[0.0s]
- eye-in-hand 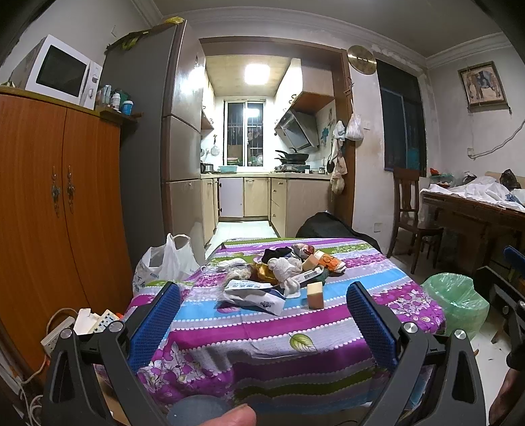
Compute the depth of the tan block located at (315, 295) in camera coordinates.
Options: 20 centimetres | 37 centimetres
37 centimetres
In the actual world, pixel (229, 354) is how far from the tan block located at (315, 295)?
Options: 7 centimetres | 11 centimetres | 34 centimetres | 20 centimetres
20 centimetres
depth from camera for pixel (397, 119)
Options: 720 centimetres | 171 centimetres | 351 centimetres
171 centimetres
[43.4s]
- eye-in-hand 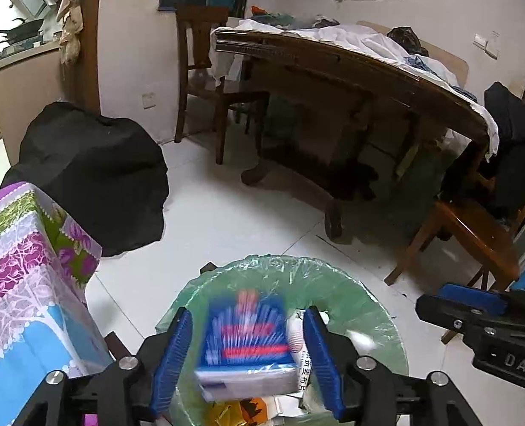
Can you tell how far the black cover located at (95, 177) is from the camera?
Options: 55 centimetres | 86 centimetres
86 centimetres
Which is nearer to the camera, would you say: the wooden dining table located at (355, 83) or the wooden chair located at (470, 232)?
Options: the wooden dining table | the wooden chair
the wooden dining table
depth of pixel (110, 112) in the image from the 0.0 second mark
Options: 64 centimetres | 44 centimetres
64 centimetres
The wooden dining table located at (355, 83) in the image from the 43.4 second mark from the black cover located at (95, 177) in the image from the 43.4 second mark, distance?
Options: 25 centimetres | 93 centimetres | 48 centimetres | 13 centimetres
93 centimetres
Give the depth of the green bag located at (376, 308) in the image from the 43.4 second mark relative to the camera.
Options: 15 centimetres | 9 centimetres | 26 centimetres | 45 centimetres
26 centimetres
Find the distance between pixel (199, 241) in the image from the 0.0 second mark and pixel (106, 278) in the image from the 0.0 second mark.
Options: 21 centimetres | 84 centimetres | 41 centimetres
84 centimetres
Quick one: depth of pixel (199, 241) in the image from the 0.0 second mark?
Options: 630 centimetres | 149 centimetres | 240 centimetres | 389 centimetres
149 centimetres
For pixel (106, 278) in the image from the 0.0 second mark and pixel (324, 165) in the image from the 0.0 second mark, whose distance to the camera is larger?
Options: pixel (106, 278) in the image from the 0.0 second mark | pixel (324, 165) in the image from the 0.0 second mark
pixel (324, 165) in the image from the 0.0 second mark
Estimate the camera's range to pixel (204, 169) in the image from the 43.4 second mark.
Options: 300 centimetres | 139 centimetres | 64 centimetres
139 centimetres
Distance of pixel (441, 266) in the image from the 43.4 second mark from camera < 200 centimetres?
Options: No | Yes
Yes
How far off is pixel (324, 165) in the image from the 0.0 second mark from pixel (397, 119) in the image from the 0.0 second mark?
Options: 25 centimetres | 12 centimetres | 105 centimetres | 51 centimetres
105 centimetres
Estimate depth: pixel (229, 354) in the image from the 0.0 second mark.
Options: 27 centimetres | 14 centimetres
27 centimetres
